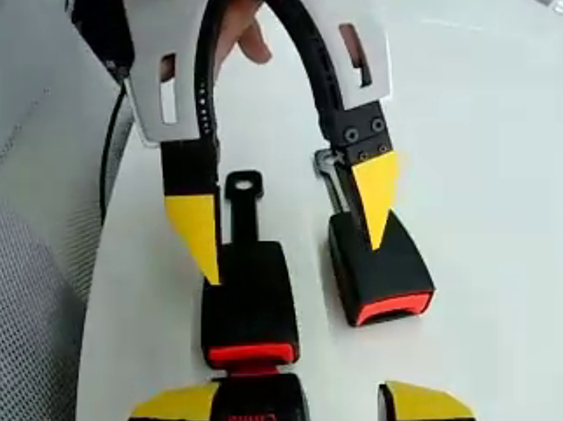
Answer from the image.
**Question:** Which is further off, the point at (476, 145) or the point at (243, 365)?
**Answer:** I'd go with the point at (476, 145).

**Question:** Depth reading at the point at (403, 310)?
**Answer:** Close to 0.201 meters.

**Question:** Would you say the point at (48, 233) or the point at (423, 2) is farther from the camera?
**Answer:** The more distant is the point at (423, 2).

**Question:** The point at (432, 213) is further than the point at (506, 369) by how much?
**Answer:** That's about 0.086 meters.

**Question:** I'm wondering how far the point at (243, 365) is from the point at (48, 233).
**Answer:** About 0.165 meters, straight-line.

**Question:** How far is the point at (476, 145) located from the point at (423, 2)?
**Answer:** Around 0.515 meters, point to point.

